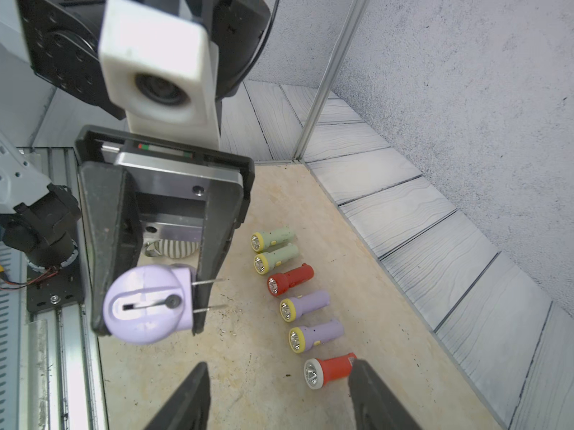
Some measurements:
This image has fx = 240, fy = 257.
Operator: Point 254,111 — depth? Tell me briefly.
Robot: Its depth is about 0.774 m.
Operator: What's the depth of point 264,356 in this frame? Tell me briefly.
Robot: Maybe 0.445 m.
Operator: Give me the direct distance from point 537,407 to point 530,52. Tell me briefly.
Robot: approx 0.662 m
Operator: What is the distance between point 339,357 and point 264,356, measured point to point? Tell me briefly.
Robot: They're about 0.150 m apart.
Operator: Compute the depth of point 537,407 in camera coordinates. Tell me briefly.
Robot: Somewhere near 0.483 m.
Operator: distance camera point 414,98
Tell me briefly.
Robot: 0.652 m, roughly.
